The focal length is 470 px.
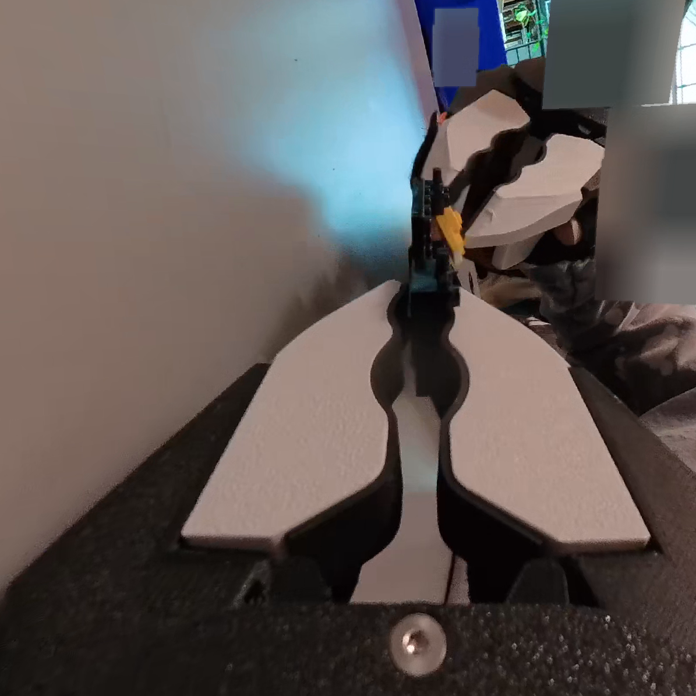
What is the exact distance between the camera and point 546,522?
6.3 centimetres

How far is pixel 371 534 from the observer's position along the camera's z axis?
0.243 ft

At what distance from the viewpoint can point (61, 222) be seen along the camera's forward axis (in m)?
0.09

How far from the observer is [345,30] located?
0.862 ft

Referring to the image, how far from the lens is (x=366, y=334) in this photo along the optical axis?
10.3 cm

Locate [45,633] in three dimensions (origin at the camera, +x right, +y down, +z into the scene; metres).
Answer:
(-0.032, 0.031, 0.061)

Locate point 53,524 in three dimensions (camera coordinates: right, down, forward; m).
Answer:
(-0.044, 0.027, 0.085)

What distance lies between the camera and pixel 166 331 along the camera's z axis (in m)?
0.11

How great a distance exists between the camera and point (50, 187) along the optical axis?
91 mm

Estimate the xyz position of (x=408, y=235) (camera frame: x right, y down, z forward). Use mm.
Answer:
(48, -83, 330)

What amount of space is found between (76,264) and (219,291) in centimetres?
3.9

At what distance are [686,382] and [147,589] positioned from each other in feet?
1.38

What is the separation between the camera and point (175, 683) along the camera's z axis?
51mm

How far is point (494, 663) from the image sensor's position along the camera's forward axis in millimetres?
48

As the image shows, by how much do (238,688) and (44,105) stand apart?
0.10 metres
